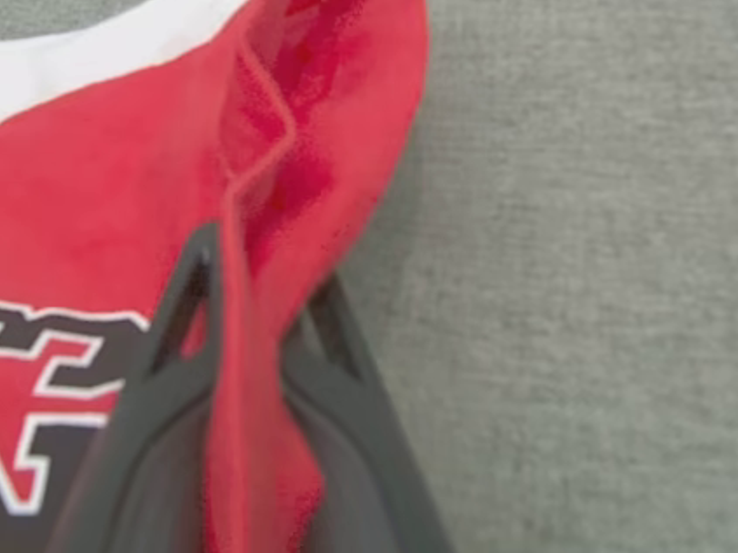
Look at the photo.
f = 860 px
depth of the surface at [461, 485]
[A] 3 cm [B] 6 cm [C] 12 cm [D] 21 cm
C
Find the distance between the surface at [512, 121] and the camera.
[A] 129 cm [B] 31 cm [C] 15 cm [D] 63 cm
C
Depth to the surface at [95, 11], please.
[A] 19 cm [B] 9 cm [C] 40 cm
A
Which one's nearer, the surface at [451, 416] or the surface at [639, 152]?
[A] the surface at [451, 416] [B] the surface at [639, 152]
A
